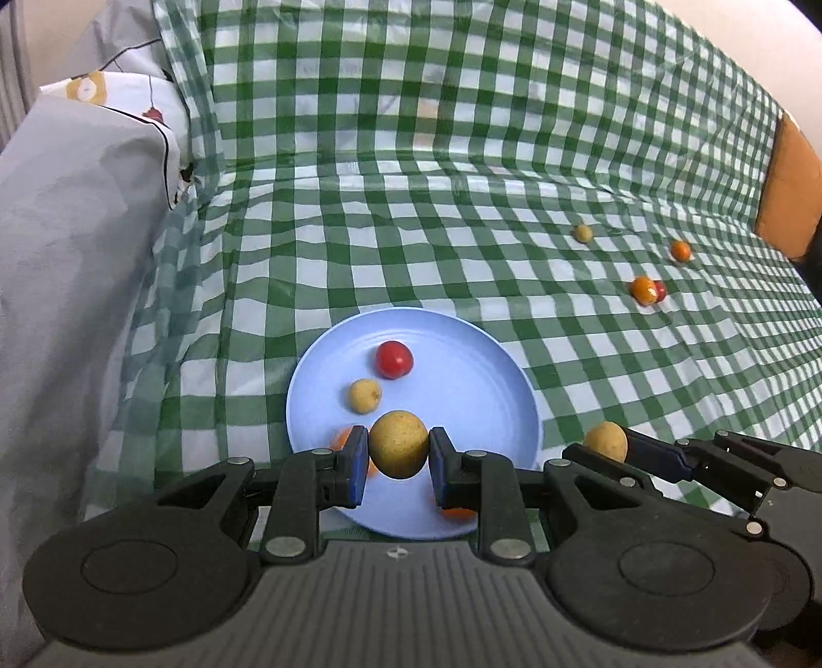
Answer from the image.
Q1. If the camera's view of one object were obstructed by the other after lining them up, which would be getting obstructed, the red fruit at (393, 358) or the round yellow-brown fruit at (399, 437)?
A1. The red fruit

Q2. If two balls were rolled at equal speed straight from the camera, one to the red fruit at (393, 358) and one to the round yellow-brown fruit at (399, 437), which object would be hit first, the red fruit at (393, 358) or the round yellow-brown fruit at (399, 437)?
A2. The round yellow-brown fruit

